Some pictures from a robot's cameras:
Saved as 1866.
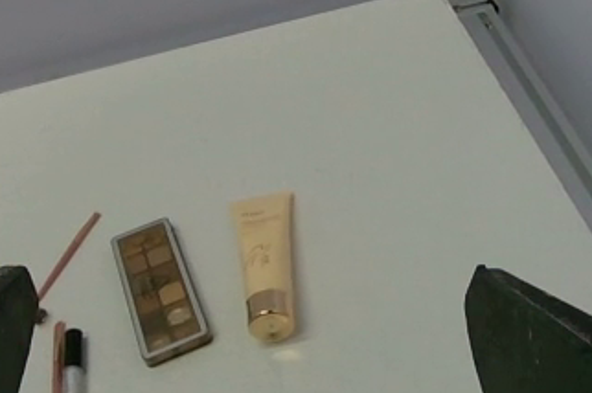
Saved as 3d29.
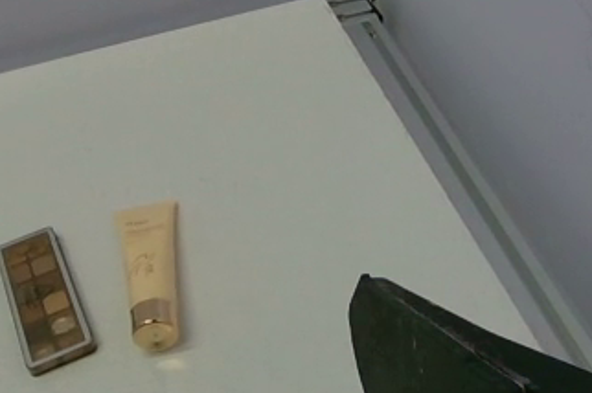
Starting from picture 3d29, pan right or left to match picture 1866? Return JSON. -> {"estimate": "left"}
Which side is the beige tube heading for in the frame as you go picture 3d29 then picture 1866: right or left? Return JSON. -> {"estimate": "right"}
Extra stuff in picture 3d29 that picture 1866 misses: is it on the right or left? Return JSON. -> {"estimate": "right"}
